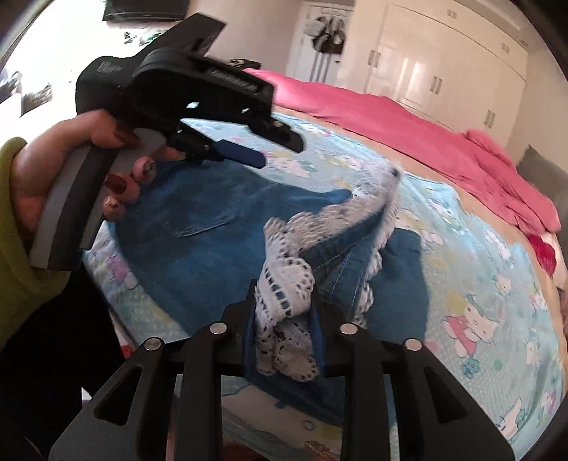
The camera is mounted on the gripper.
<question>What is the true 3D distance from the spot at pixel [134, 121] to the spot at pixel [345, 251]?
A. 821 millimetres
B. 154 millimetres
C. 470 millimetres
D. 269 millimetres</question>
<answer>B</answer>
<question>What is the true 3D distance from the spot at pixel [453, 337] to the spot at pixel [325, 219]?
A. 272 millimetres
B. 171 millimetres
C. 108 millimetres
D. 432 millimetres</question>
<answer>B</answer>
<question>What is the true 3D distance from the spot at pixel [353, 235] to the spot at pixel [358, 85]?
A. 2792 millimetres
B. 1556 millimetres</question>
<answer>A</answer>
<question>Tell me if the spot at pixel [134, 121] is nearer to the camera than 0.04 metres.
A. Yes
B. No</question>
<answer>B</answer>
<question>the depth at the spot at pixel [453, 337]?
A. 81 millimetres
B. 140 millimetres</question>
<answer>B</answer>
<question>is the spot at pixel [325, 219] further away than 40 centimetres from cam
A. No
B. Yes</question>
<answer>A</answer>
